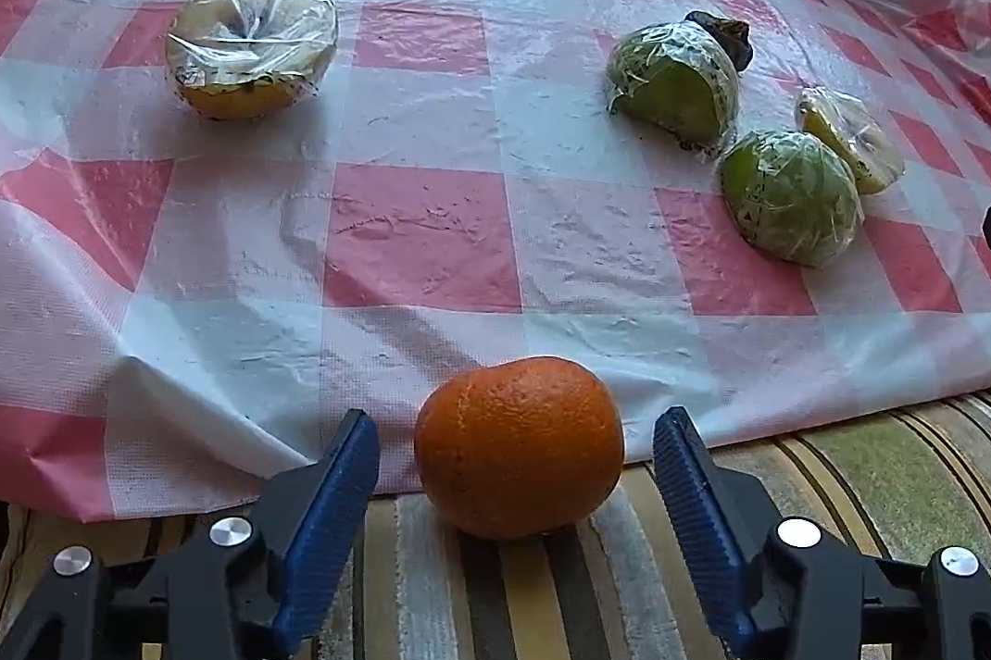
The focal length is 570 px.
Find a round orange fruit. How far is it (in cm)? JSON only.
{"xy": [519, 446], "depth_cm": 10.3}
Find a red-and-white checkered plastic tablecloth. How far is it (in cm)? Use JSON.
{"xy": [424, 241], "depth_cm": 17.2}
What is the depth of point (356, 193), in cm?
17.6
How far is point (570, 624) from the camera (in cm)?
10.3
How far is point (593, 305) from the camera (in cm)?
17.3
